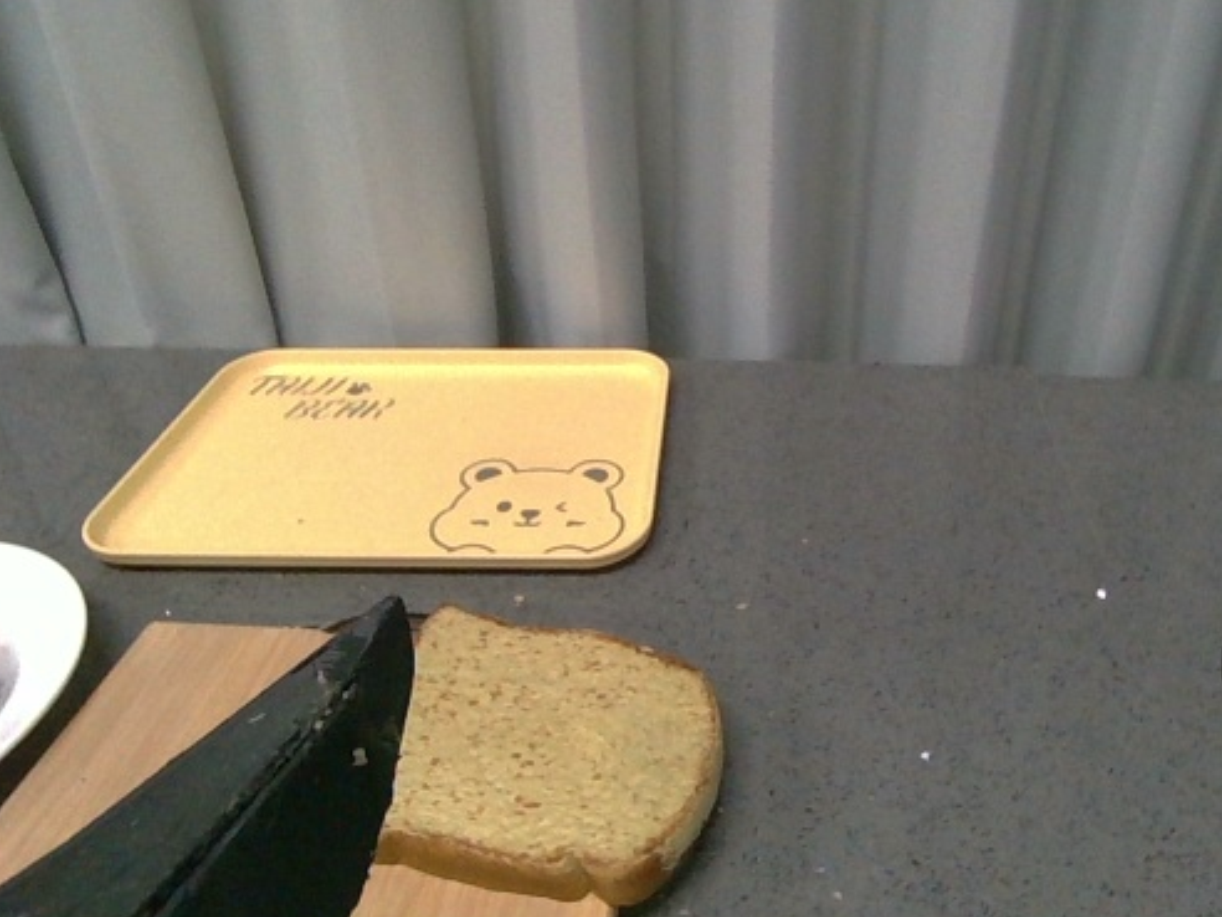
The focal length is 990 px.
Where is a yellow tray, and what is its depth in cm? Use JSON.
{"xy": [413, 458], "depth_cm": 61.9}
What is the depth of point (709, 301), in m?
0.74
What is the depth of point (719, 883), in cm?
36.9
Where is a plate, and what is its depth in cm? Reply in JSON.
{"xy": [11, 600], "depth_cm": 46.1}
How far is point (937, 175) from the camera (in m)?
0.67
